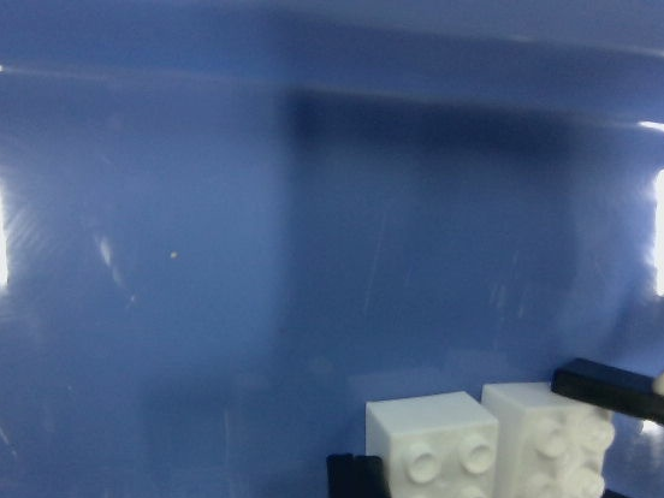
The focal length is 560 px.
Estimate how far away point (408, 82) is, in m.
0.140
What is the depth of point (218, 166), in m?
0.135
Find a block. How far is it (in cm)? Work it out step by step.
Location: (433, 439)
Opposite edges: (384, 459), (493, 459)
Size in the image = 493 − 384 = 109 px
Physical size ≈ 3.0 cm
Distance = focal length × physical size ÷ size in the image = 560 × 3.0 ÷ 109 = 15.4 cm
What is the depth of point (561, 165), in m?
0.157
